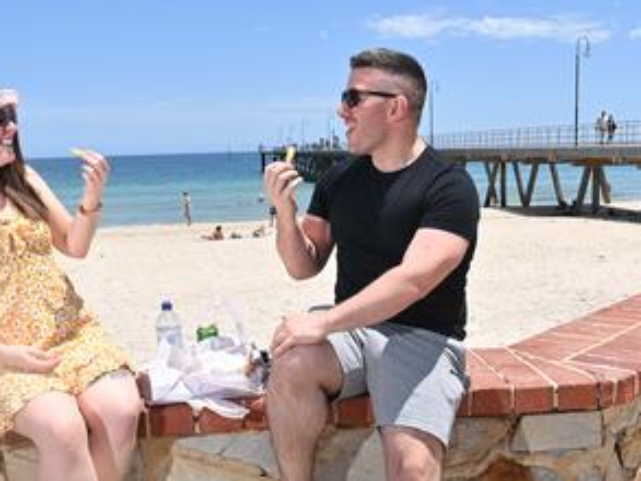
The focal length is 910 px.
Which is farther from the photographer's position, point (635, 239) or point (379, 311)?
point (635, 239)

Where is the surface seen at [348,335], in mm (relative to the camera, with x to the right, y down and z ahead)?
(72, 240, 2292)

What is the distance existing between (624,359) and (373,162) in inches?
35.7

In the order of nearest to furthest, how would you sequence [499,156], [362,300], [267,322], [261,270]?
[362,300]
[267,322]
[261,270]
[499,156]

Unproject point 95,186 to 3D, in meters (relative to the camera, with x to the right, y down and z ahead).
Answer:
(-0.63, -0.15, 2.56)

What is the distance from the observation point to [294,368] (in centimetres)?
220

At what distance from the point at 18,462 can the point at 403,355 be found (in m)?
0.99

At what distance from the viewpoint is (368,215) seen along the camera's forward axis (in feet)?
7.74

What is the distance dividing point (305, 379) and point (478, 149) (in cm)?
4452

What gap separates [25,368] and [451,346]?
3.44 feet

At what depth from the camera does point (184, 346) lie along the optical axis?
2.36 m

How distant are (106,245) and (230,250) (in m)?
4.76

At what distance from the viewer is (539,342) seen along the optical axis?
113 inches

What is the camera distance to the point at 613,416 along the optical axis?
8.04 feet

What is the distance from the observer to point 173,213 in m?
47.1

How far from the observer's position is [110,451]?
2.19 m

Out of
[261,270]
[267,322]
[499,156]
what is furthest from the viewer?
[499,156]

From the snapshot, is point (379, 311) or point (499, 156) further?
point (499, 156)

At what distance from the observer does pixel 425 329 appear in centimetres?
233

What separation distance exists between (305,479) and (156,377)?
17.8 inches

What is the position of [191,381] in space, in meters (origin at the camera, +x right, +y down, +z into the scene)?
(-0.32, 0.35, 2.28)

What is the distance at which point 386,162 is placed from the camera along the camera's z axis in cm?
241

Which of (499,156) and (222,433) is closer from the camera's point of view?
(222,433)
